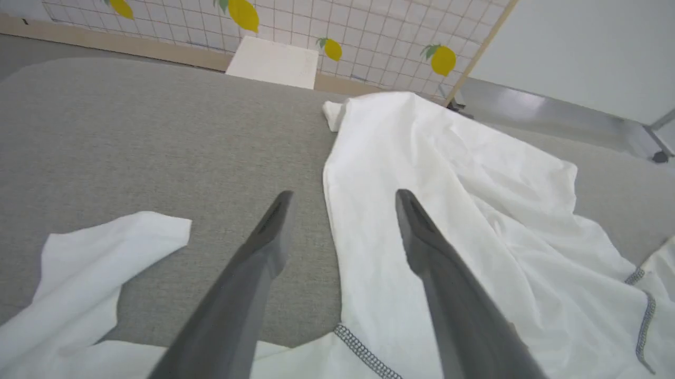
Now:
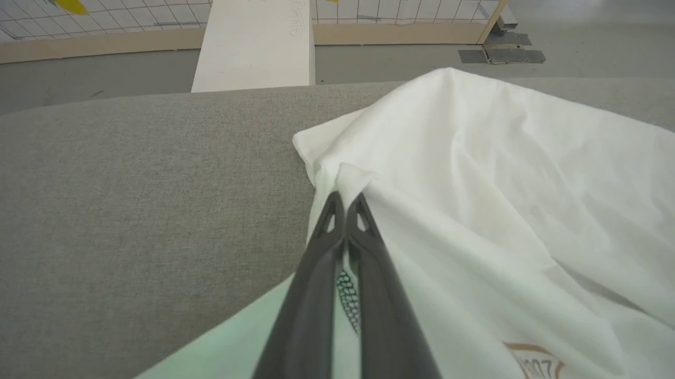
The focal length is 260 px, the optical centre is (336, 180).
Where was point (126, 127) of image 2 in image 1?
[207, 80]
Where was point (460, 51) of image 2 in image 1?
hidden
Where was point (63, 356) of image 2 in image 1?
[155, 183]
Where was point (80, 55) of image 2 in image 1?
[108, 49]
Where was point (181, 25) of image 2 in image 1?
[209, 48]
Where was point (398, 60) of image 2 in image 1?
hidden
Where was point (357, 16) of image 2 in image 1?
[351, 75]
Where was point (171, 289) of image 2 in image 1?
[238, 160]
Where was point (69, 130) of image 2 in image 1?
[163, 73]
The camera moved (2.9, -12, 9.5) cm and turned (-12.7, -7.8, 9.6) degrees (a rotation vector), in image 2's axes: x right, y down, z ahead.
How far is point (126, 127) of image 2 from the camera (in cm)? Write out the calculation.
Match in image 1: (207, 80)
Lens distortion: small
With the camera's turn undone = (207, 80) rotated by (12.7, 7.8, -9.6) degrees = (218, 38)
Shift in x = 218 − 126 = 92 px
Pixels from centre = 218 − 336 = -118 px
Depth = (focal length × move right − pixels from centre × move ahead) ÷ shift = (260 × 2.9 − (-118) × 9.5) ÷ 92 = (754 − (-1121)) ÷ 92 = 1875 ÷ 92 = 20.4 cm
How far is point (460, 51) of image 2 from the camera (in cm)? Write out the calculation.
Match in image 1: hidden, so can't triangulate
Estimated depth ≈ 71.1 cm
